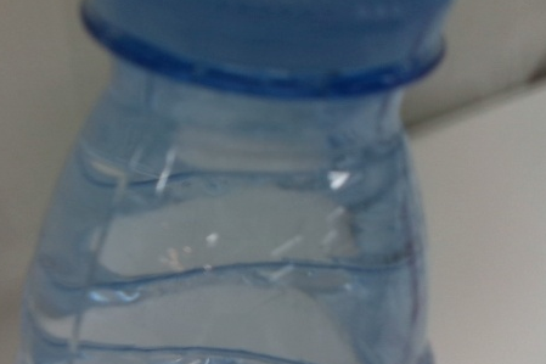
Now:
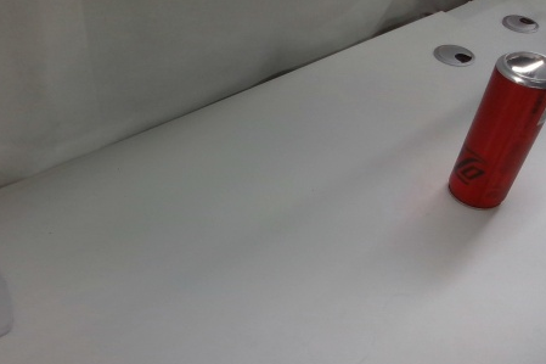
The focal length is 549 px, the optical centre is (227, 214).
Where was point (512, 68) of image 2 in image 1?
out of view
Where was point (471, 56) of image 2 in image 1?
out of view
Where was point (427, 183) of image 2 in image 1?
out of view
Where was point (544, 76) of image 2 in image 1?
out of view
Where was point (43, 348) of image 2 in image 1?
out of view
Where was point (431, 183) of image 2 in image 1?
out of view
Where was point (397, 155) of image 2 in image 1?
out of view
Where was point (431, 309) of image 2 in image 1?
out of view
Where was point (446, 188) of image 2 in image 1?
out of view
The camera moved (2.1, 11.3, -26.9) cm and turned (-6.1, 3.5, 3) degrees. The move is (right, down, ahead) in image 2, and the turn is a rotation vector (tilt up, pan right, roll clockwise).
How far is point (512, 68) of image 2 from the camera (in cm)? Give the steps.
Same point in image 1: out of view, so can't triangulate
Depth ≈ 42.7 cm
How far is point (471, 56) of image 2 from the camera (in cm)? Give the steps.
Same point in image 1: out of view, so can't triangulate
Depth ≈ 64.1 cm
